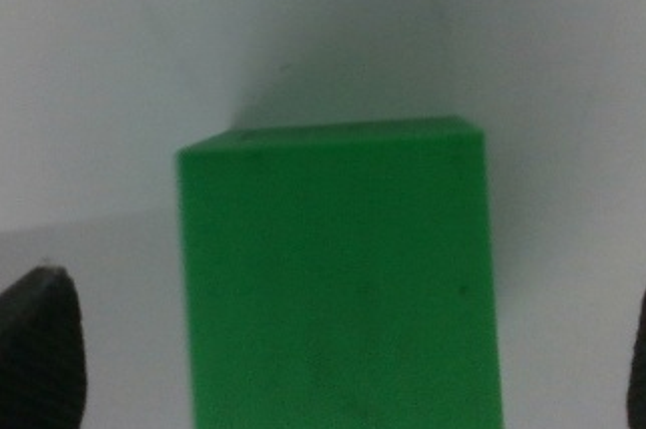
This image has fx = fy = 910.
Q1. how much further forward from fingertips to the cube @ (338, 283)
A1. Roughly 24 mm ahead of the tips.

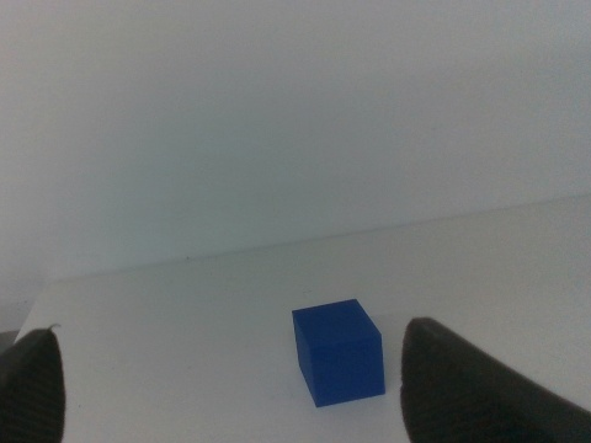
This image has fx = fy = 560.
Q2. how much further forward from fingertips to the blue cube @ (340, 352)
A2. Roughly 219 mm ahead of the tips.

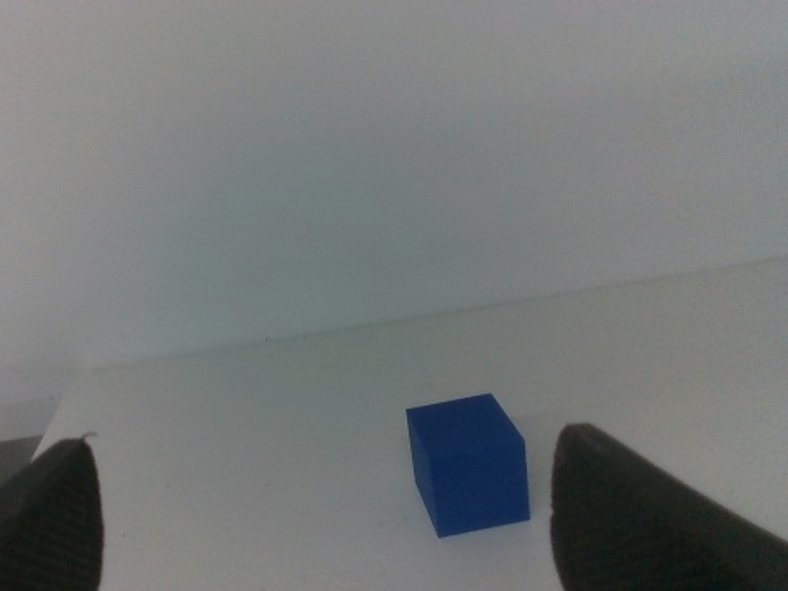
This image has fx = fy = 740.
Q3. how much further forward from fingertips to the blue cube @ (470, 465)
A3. Roughly 219 mm ahead of the tips.

